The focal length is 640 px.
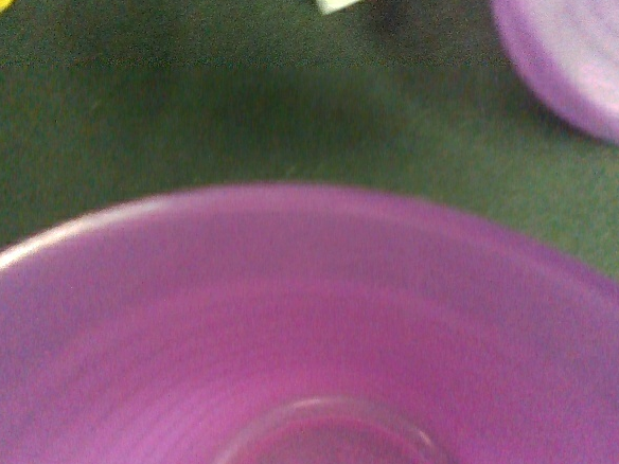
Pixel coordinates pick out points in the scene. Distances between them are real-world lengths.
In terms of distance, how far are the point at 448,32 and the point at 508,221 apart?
0.055 meters

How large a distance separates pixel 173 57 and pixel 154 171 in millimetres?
32

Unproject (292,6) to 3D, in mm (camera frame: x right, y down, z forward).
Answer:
(-5, -62, 178)

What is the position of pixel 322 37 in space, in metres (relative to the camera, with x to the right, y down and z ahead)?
(0.004, -0.054, 0.179)

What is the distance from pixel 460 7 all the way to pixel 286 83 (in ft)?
0.170

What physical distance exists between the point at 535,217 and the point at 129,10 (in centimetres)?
12.6

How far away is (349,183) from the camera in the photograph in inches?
7.04

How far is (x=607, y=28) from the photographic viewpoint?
0.569ft

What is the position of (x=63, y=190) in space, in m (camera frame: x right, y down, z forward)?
(-0.069, -0.012, 0.180)

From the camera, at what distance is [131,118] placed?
180mm

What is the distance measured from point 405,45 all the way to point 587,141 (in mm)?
56

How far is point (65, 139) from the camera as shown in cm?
18.0

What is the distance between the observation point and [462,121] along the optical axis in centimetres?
17.8

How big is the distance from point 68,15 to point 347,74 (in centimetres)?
7.9

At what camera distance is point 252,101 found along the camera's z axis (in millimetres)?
179

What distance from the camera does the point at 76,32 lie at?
7.05 inches

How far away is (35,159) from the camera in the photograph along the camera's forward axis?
0.180 metres

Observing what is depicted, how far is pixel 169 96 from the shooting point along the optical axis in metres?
0.179
